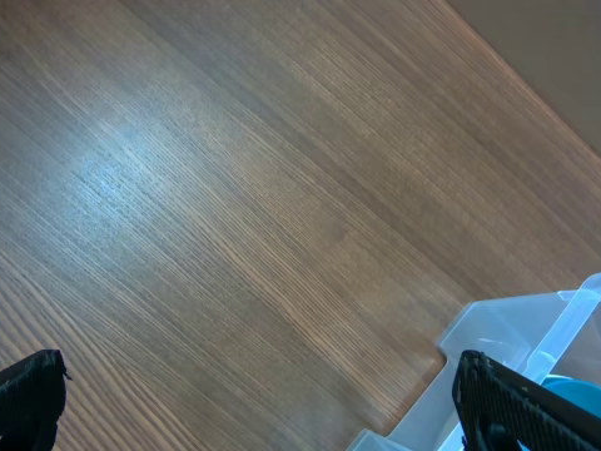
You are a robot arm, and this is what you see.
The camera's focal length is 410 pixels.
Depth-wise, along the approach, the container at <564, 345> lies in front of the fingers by 12 centimetres.
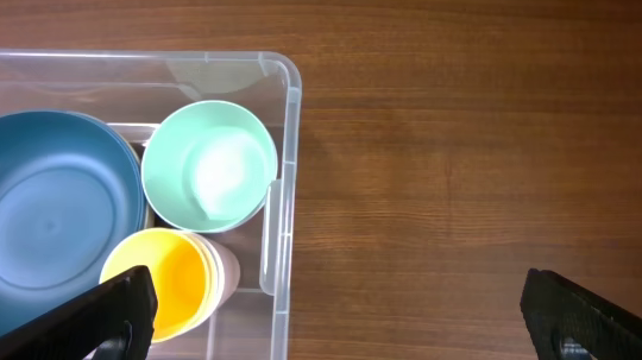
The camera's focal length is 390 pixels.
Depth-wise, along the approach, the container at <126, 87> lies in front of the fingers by 26 centimetres.
